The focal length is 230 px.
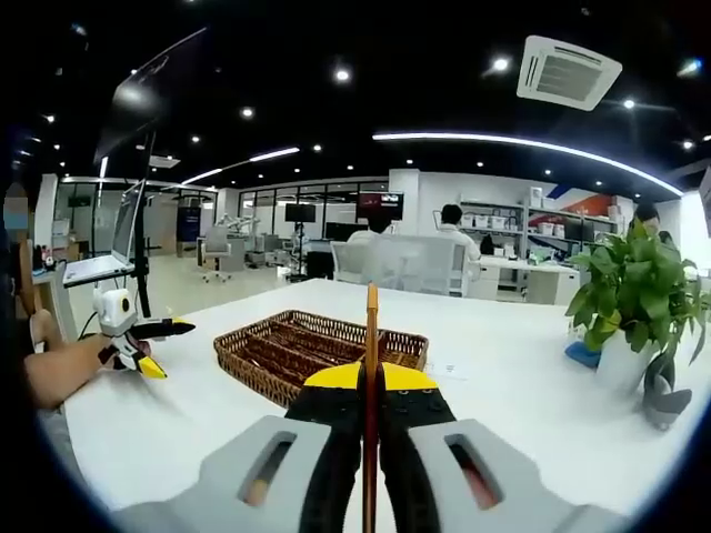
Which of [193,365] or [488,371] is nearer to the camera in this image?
[193,365]

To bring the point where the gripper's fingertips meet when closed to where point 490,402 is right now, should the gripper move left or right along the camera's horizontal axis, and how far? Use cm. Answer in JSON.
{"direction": "right", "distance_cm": 17.4}

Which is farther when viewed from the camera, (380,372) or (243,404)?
(243,404)

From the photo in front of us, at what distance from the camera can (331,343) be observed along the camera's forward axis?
1.243 feet

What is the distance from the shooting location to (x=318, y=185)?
14.935ft

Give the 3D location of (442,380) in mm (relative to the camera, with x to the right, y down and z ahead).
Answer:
(122, 198, 332)

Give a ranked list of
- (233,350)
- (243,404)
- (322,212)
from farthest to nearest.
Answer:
(322,212) > (233,350) > (243,404)

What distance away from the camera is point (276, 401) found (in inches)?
9.25

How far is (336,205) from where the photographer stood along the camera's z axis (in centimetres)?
455.3

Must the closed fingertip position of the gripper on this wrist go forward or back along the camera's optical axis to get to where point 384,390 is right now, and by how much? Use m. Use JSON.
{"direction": "back", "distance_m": 0.041}

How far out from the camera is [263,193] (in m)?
4.497

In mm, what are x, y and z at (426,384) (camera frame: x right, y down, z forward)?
(25, 54, 88)

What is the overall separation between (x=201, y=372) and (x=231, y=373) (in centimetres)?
4.7

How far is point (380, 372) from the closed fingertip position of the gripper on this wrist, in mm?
24

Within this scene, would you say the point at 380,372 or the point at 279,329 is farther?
the point at 279,329

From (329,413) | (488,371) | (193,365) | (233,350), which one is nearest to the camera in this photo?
(329,413)

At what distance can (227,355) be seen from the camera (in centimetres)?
26.1

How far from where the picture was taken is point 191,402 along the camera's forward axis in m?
0.181

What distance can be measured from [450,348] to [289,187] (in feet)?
15.626

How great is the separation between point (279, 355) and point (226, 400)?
0.122 meters

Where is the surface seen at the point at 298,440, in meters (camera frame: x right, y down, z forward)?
(-0.020, 0.051, 0.049)

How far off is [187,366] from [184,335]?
9.7 centimetres

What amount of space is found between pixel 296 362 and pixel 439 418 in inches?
11.98

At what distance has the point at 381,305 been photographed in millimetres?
677

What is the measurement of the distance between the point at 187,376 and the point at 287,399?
15.3 cm

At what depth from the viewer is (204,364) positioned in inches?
10.16

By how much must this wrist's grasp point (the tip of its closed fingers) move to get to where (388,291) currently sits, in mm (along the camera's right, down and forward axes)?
(63, 61, 713)
